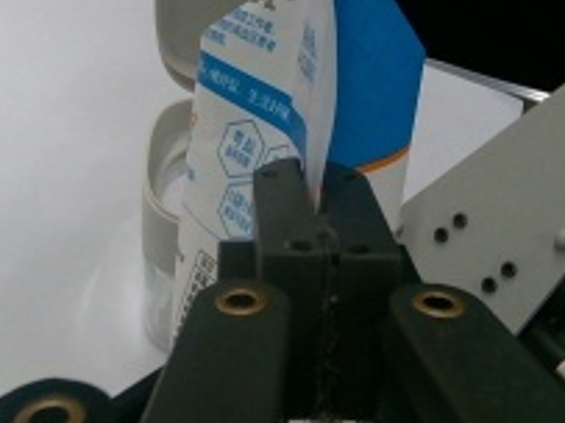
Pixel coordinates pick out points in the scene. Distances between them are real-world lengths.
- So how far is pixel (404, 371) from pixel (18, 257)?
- 0.291 m
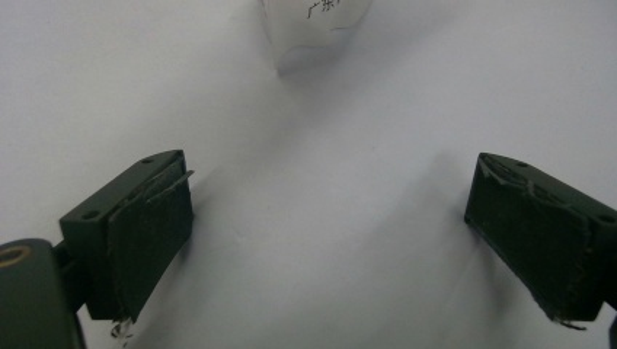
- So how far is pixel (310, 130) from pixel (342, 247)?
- 0.043 m
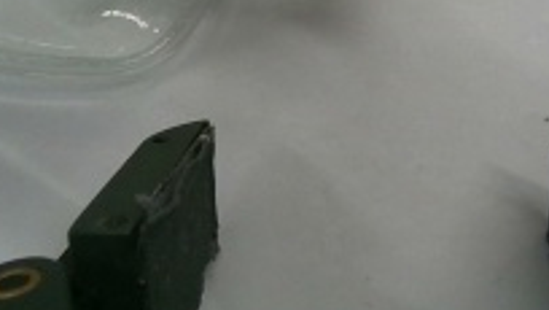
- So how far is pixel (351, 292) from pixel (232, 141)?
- 0.038 m
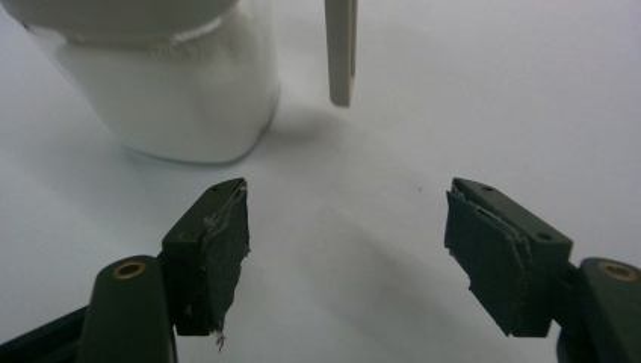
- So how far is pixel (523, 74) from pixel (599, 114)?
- 0.041 m
